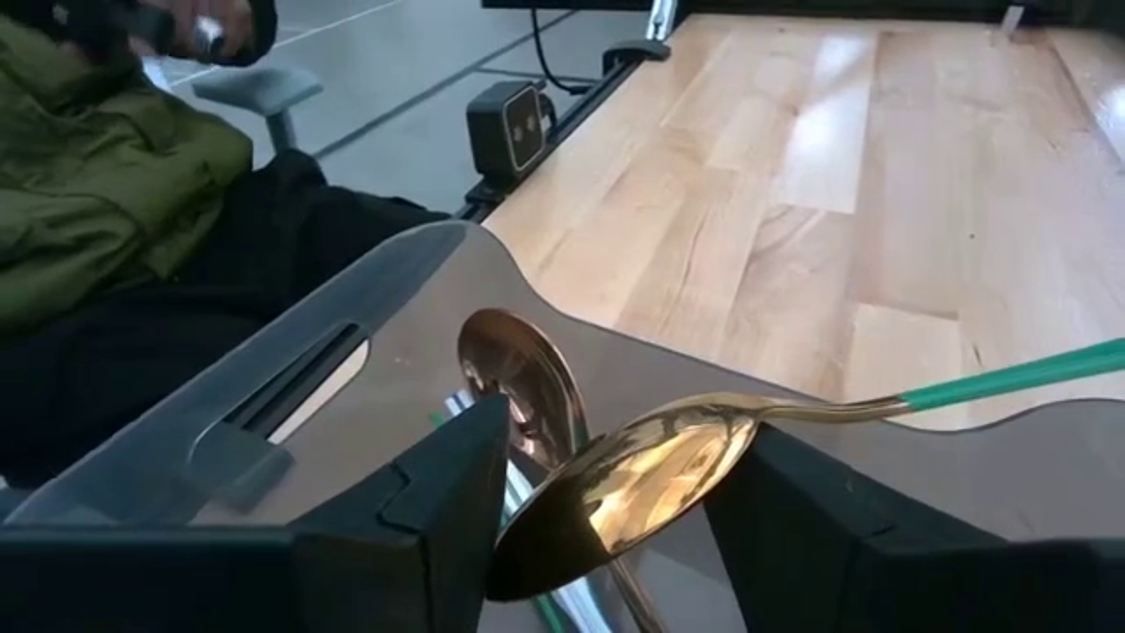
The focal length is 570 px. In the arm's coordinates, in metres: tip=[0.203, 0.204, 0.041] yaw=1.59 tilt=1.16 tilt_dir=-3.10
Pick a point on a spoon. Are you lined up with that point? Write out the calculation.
Spoon: pixel (635, 480)
Spot straight below the gripper: (607, 572)
Gap right in the picture ≈ 0.003 m
Gap up in the picture ≈ -0.020 m (measured parallel to the ground, though from here the point appears above the landing spot)
Picture right, in the arm's axes = (cos(yaw), sin(yaw)) = (cos(1.59), sin(1.59)) = (-0.019, 1.000)
Picture up, in the arm's axes = (-sin(yaw), cos(yaw)) = (-1.000, -0.019)
Move = gap right * picture right + gap up * picture up = 0.003 * (-0.019, 1.000) + (-0.020) * (-1.000, -0.019) = (0.020, 0.003) m
Target = tip + move = (0.203, 0.204) + (0.020, 0.003) = (0.223, 0.207) m
Distance to move = sqrt(0.020^2 + 0.003^2) = 0.02022 m
Lined up (within 0.02 m)? 0.02022 >= 0.02, so no
